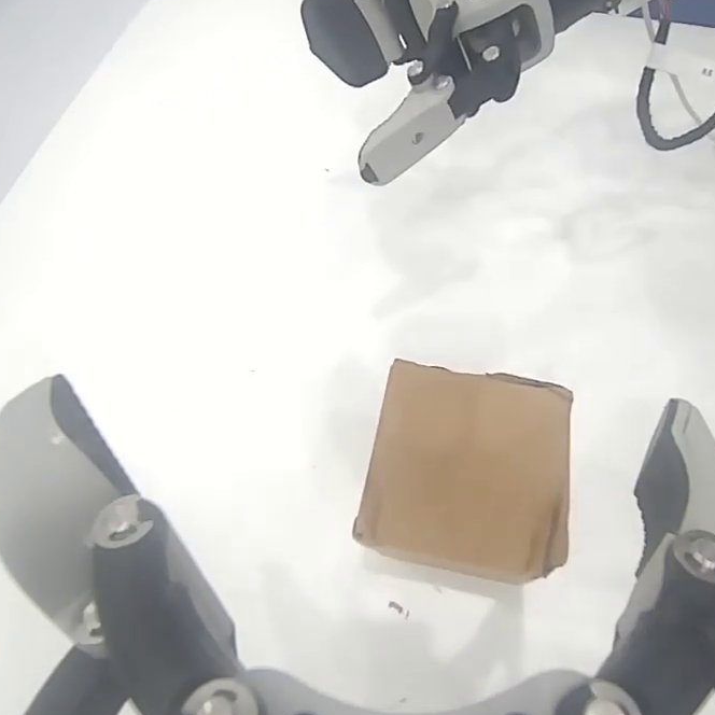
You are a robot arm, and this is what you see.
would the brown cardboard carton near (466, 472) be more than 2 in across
yes
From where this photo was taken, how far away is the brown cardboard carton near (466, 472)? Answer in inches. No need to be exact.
8 in
